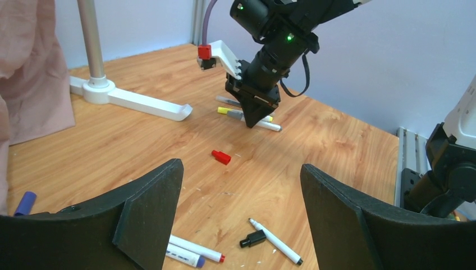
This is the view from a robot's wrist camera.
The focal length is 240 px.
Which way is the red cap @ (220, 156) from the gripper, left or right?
That's left.
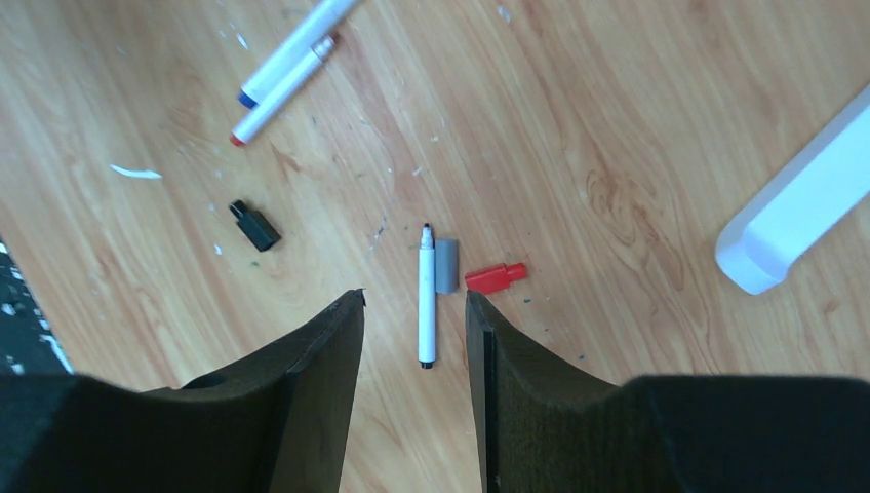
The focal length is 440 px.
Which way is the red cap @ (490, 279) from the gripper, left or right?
That's right.
